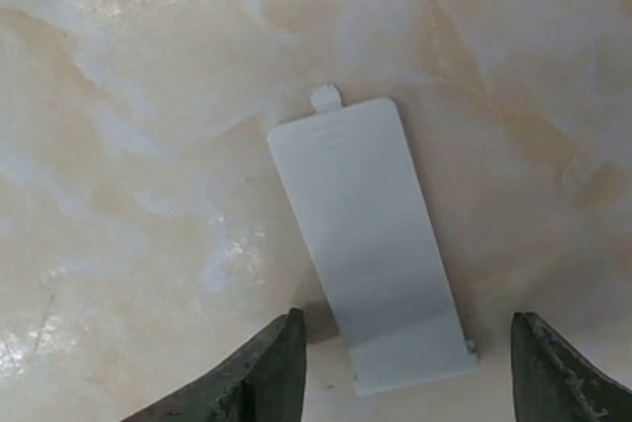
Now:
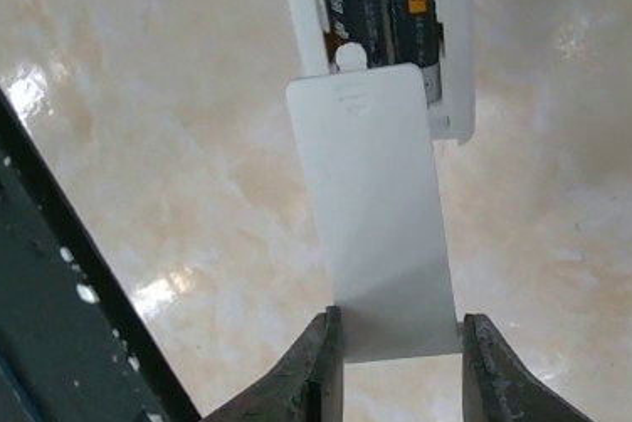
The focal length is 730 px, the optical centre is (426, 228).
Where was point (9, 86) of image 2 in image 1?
out of view
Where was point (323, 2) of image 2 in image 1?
moved
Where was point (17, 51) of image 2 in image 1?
out of view
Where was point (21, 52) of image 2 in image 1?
out of view
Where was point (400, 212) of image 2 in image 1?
moved
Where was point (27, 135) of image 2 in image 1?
out of view
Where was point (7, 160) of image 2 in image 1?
out of view
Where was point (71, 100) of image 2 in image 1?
out of view
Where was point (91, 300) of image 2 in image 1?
out of view
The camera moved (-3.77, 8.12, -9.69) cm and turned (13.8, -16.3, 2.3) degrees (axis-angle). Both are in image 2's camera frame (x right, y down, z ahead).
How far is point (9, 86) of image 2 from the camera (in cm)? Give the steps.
Match in image 1: out of view, so can't triangulate
Depth ≈ 29.1 cm
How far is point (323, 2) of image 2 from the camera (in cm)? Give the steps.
Match in image 1: it moved, so can't triangulate
Depth ≈ 13.6 cm
